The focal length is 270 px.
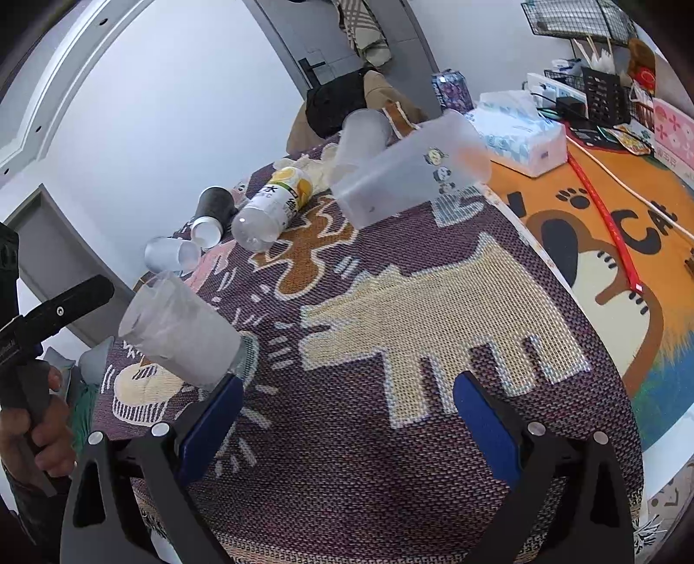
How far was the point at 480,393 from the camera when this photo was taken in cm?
8.8

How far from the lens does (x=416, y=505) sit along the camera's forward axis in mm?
103

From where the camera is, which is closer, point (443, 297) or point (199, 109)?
point (443, 297)

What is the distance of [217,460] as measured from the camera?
0.165 m

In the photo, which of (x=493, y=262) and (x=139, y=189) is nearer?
(x=493, y=262)

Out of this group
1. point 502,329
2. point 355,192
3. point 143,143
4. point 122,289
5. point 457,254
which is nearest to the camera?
point 502,329

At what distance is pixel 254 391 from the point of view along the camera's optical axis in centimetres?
19.8

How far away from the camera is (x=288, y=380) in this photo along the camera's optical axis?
0.627ft

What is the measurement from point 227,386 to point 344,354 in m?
0.098

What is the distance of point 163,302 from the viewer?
14.8 cm

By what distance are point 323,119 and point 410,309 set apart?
0.987 meters

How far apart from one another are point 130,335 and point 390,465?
18.4 cm

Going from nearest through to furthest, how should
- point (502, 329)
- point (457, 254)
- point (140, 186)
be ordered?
point (502, 329), point (457, 254), point (140, 186)

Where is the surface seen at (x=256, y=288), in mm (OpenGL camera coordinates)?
(-102, 10, -292)

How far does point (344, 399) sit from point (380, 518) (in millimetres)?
81

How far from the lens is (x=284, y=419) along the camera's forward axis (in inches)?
6.71

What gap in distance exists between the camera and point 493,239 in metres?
0.184

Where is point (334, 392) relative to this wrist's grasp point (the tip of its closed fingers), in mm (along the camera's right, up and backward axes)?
(-10, -27, -41)

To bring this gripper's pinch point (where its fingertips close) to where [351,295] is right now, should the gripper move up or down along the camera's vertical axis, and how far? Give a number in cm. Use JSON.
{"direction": "up", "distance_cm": 3.8}

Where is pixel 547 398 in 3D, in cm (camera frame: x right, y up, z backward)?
(10.9, -5.5, -10.6)

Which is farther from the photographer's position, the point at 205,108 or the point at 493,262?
the point at 205,108

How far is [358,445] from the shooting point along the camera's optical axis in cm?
13.9

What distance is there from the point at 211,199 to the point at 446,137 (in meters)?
0.458

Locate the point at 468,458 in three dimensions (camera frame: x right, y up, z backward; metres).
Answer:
(0.063, -0.083, -0.108)

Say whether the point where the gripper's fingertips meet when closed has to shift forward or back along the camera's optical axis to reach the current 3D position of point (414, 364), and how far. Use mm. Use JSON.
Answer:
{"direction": "forward", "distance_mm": 29}

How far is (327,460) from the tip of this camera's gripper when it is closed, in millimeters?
65

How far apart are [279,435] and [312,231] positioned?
0.762 ft
